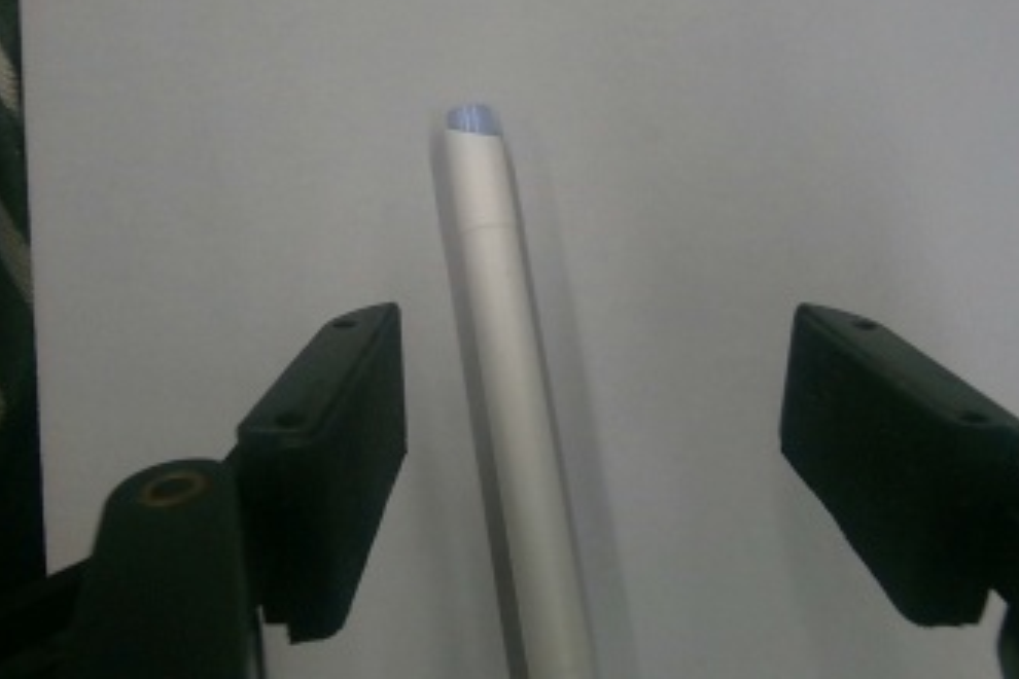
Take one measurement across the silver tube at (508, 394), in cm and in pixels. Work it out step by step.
True size ~ 1.3 cm
Edge pixels: (486, 398), (544, 389)
Size in the image = sqrt((544 - 486)**2 + (398 - 389)**2) = 59 px
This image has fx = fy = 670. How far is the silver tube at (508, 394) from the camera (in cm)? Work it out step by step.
Distance = focal length * true size / size in the image = 670 * 1.3 / 59 = 14.8 cm
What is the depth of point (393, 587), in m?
0.141
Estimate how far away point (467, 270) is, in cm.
15.0
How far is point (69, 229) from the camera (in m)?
0.146
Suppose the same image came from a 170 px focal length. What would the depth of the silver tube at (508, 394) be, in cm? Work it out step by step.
Distance = focal length * true size / size in the image = 170 * 1.3 / 59 = 3.7 cm
